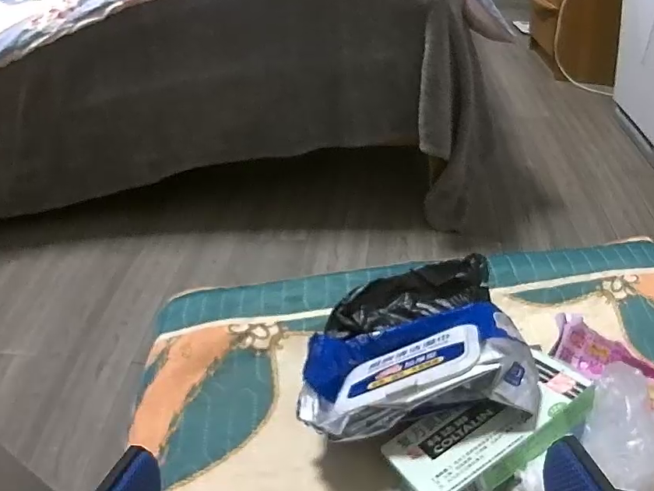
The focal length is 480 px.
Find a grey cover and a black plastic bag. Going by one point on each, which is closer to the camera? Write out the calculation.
Grey cover: at (351, 54), depth ≈ 70.6 cm
Black plastic bag: at (441, 286), depth ≈ 36.0 cm
Compare the depths: 36.0 < 70.6
Closer: black plastic bag
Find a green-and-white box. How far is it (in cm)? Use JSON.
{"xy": [459, 454], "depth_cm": 26.6}
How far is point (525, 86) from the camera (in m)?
1.387
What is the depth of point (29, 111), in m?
0.819
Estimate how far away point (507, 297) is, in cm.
40.0
